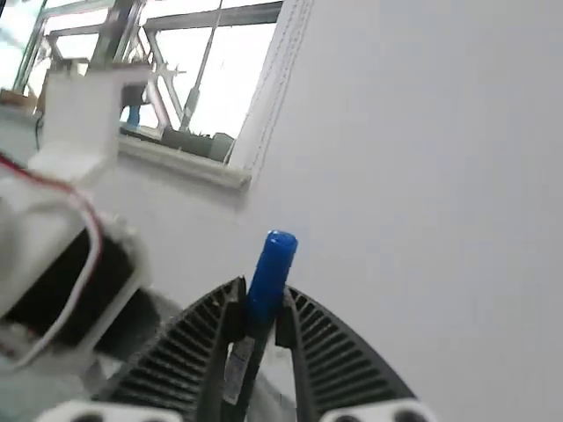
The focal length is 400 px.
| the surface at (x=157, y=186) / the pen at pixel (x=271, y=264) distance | 65 centimetres |
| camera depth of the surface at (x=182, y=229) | 65 centimetres |
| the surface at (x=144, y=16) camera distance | 129 centimetres |
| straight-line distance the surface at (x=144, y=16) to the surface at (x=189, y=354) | 144 centimetres |
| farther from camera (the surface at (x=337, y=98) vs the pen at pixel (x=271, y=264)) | the surface at (x=337, y=98) |
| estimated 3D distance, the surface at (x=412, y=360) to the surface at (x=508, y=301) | 11 centimetres |
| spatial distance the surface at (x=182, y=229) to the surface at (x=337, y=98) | 32 centimetres |
